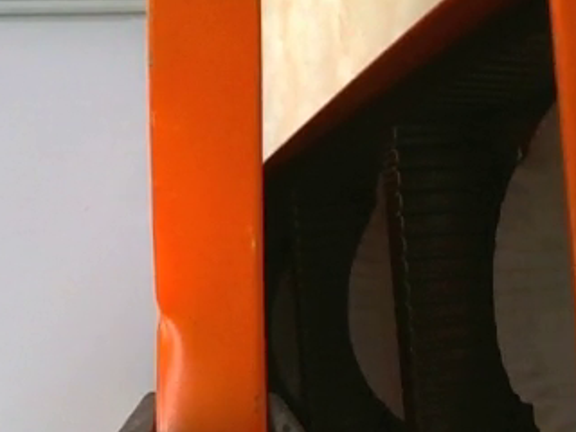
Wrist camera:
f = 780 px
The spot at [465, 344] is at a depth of 23.5 cm.
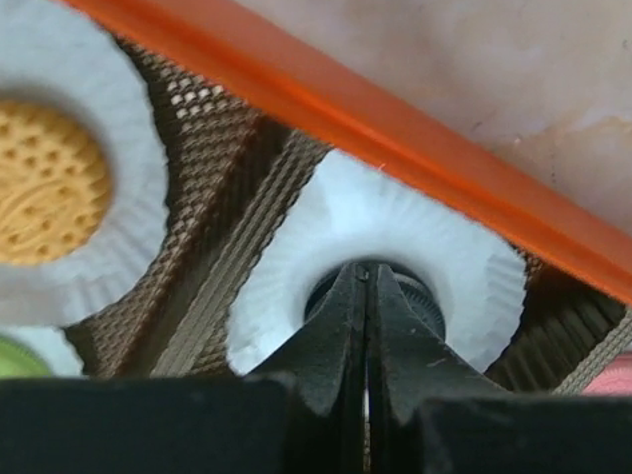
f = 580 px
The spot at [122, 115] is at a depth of 14.9 cm.
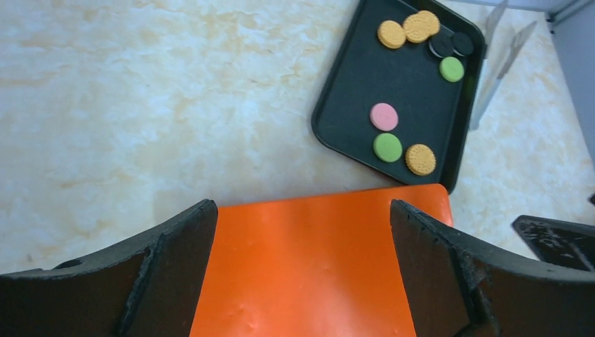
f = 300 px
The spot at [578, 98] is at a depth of 60.8 cm.
